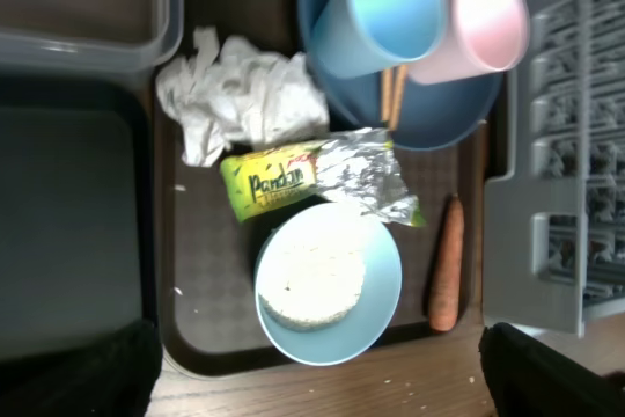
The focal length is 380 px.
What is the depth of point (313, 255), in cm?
30.2
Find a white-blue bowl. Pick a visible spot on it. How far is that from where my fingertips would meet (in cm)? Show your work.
Where the fingertips would meet: pixel (317, 342), depth ≈ 9.5 cm
White-blue bowl: pixel (324, 346), depth ≈ 29.6 cm
Forward = object depth - fingertip depth = 29.6 - 9.5 = 20.1 cm
Right of the fingertips ≈ 0.4 cm
Down from the fingertips ≈ 7.5 cm
Distance = √(forward² + right² + down²) = √(20.1² + 0.4² + 7.5²) = 21.5 cm
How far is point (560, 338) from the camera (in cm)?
47.3
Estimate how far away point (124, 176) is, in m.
0.253
